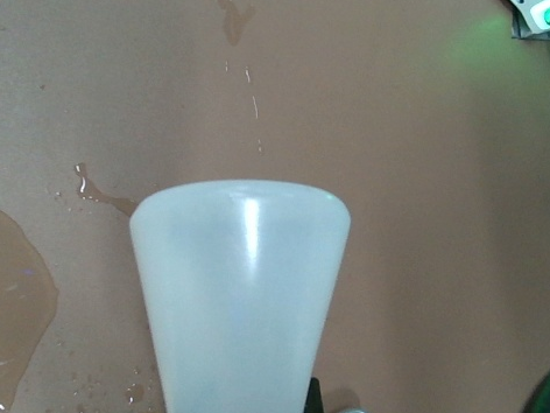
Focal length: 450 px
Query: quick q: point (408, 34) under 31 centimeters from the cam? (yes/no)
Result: No
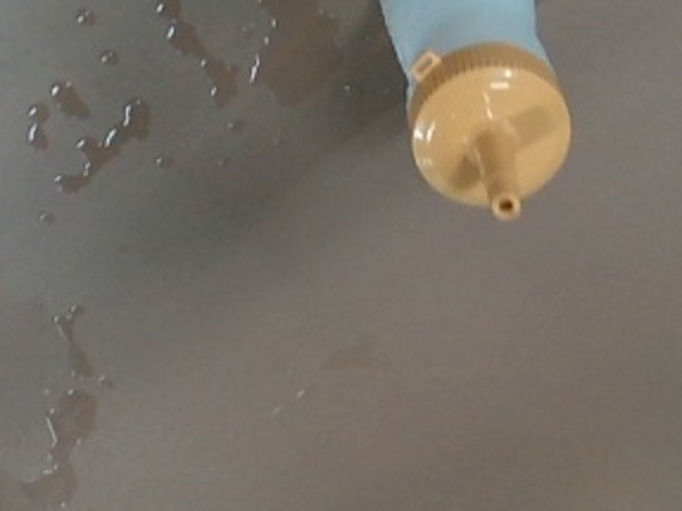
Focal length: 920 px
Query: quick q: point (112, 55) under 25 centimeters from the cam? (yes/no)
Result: No
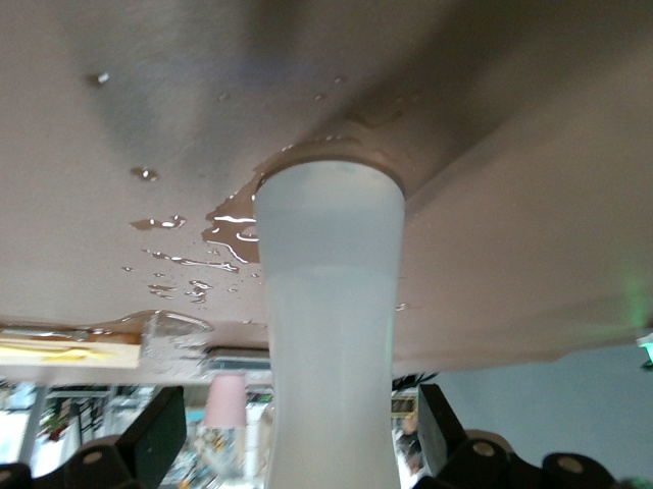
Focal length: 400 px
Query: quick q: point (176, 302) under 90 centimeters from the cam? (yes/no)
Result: Yes
